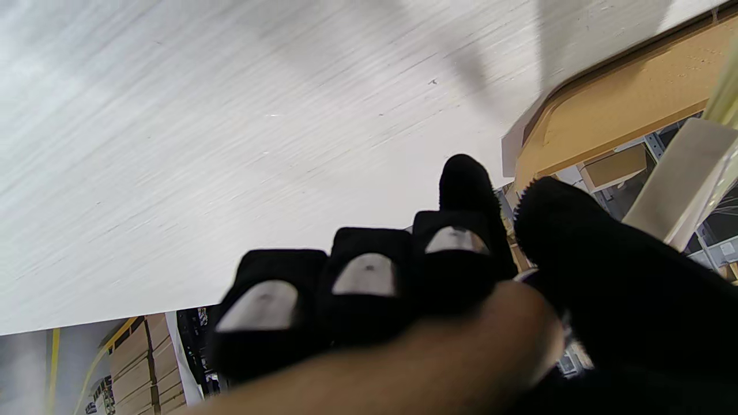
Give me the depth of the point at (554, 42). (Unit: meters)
0.193 meters.
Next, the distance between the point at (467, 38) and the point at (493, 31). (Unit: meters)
0.015 meters.
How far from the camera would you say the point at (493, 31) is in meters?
0.168 meters.
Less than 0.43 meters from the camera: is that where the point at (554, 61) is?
Yes.
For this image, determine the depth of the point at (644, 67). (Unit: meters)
0.241 meters.
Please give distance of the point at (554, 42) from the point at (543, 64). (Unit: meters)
0.020 meters.
